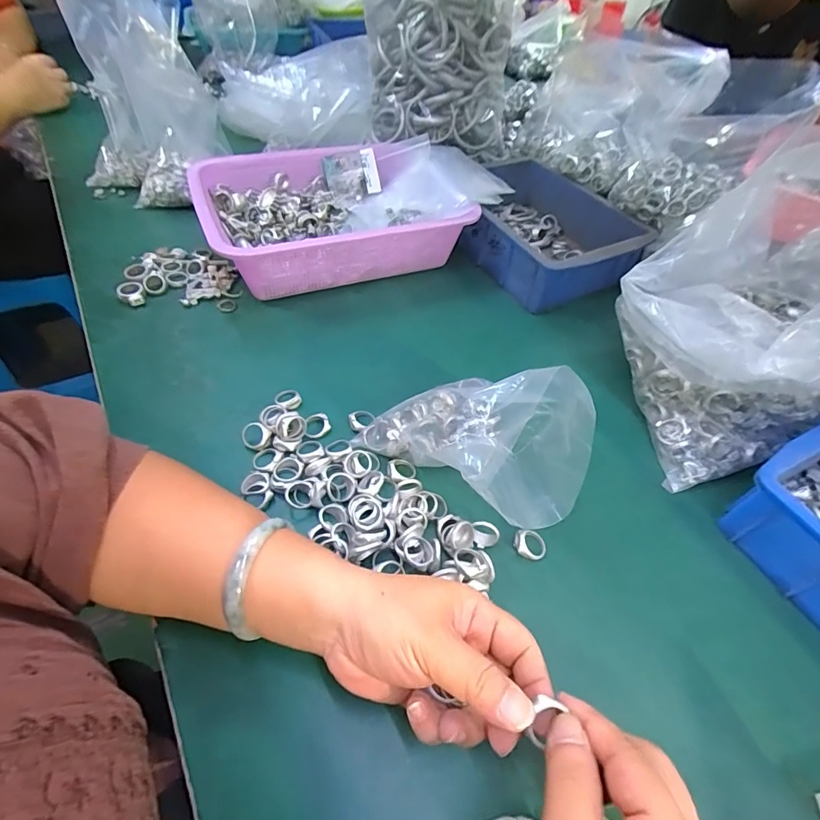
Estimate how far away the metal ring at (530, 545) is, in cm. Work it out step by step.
Edges: (513, 545), (546, 545)
Actual size ≈ 2.5 cm
Apparent size = 546 - 513 = 33 px
Focal length ≈ 440 px
Depth = focal length × actual size / apparent size = 440 × 2.5 / 33 = 33.3 cm
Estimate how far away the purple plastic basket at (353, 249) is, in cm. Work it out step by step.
Edges: (211, 251), (480, 207)
Actual size ≈ 34.5 cm
Apparent size = √((480 - 211)² + (251 - 207)²) = 273 px
Depth = focal length × actual size / apparent size = 440 × 34.5 / 273 = 55.6 cm
